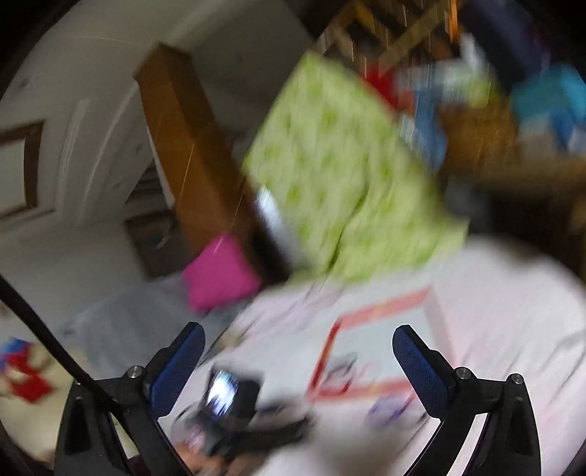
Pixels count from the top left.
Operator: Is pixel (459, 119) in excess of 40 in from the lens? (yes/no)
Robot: no
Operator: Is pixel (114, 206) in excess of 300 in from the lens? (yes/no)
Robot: no
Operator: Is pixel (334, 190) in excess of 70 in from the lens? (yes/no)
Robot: no
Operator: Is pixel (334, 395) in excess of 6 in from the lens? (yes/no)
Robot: yes
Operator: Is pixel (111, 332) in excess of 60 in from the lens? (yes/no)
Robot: no
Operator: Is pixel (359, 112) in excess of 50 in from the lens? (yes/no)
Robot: no
